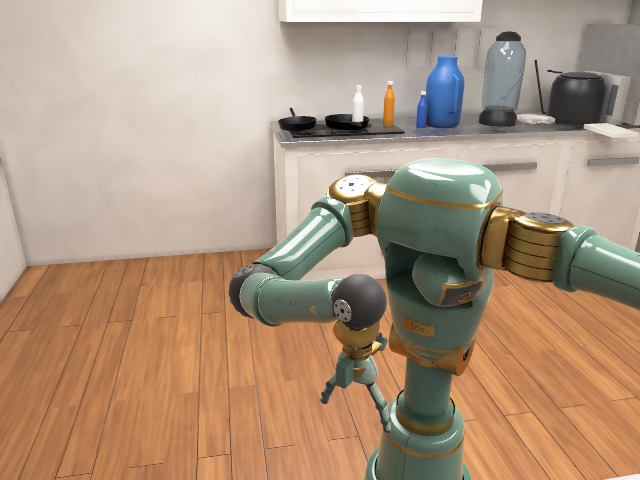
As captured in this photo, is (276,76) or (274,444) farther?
(276,76)

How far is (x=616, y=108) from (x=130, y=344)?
10.728 ft

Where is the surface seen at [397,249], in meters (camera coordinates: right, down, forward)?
(0.146, 0.018, 0.999)

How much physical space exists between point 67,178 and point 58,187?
0.09m

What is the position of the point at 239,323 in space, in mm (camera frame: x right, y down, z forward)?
(-451, 468, 2969)

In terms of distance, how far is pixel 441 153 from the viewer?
319.4cm

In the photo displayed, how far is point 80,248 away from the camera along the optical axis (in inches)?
143.74

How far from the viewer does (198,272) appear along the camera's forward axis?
354.8cm

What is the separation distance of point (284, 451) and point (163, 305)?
1.38 m

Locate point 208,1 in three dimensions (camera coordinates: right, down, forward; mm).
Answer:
(-673, -1441, 3203)

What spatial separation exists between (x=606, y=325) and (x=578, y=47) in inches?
79.27

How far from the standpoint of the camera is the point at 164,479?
77.94 inches

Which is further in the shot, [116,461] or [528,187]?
[528,187]

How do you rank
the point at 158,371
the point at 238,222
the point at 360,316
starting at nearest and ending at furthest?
the point at 360,316, the point at 158,371, the point at 238,222

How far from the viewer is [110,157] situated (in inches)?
135.91

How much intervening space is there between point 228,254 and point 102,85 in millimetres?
1370

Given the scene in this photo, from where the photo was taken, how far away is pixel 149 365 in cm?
261.6

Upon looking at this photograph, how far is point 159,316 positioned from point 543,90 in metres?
3.06

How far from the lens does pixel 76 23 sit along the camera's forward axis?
3.12 m

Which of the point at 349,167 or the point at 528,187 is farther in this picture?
the point at 528,187

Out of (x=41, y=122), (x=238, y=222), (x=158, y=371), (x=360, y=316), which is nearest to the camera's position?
(x=360, y=316)

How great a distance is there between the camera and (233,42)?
3318 mm

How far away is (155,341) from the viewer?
9.207 feet
